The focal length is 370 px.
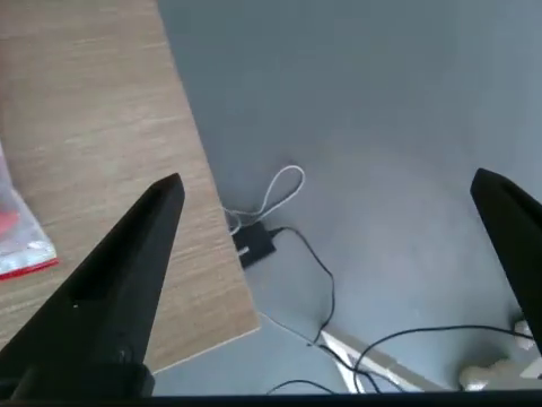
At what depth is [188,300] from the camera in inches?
11.29

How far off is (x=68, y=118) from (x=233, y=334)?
0.664 ft

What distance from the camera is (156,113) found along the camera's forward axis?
0.29 metres

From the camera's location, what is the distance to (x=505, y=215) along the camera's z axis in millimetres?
95

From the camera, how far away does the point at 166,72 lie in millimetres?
298

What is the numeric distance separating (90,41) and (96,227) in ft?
0.46

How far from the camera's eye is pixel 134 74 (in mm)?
290

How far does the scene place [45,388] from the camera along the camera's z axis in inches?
2.40

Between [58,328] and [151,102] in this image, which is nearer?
[58,328]

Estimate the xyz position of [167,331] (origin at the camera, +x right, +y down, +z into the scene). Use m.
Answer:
(-0.076, 0.096, 0.281)

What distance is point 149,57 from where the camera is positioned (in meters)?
0.29

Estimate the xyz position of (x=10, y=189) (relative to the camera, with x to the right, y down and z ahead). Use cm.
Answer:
(-17.5, -0.9, 25.9)

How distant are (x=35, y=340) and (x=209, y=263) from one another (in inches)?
8.92

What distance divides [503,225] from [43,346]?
0.11 m

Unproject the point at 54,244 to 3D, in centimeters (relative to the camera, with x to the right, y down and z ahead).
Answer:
(-14.9, 2.9, 26.4)

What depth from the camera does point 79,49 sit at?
28.0cm

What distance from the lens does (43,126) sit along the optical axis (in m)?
0.27

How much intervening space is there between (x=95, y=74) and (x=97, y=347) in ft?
0.87

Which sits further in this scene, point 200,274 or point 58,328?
point 200,274

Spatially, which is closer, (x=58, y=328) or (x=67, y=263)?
(x=58, y=328)
